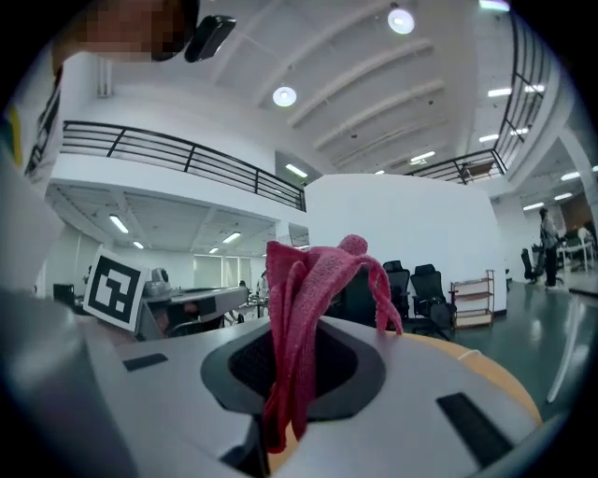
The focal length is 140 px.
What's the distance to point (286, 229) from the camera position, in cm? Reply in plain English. From the lens, point (286, 229) is about 308.5cm away.
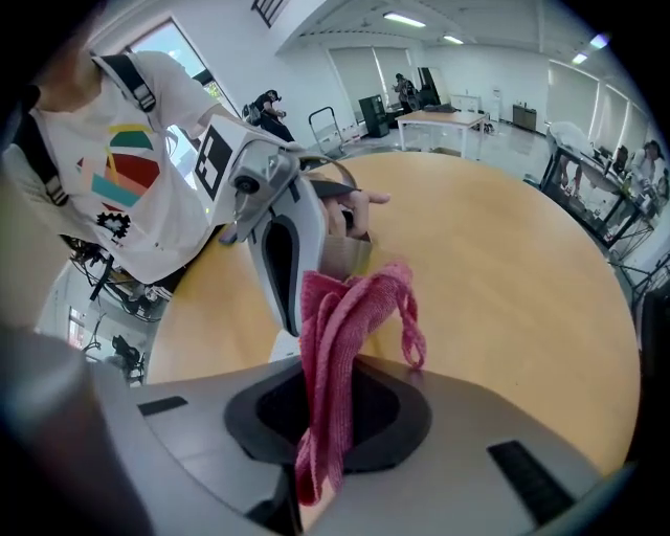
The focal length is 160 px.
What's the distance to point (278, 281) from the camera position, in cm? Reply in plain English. From the lens, point (278, 281) is about 11.1cm away.
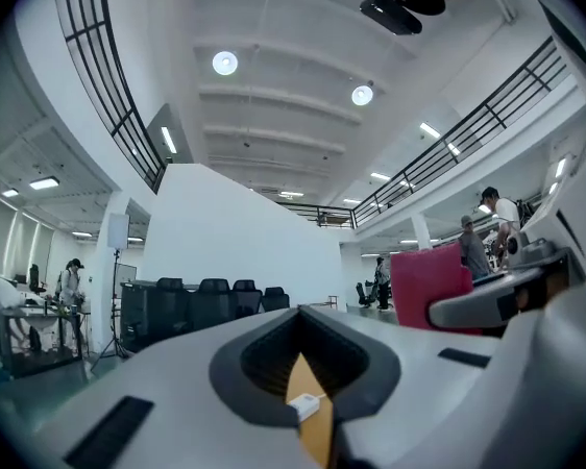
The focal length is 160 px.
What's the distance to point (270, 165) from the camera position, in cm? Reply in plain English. From the lens, point (270, 165) is about 591.8cm away.
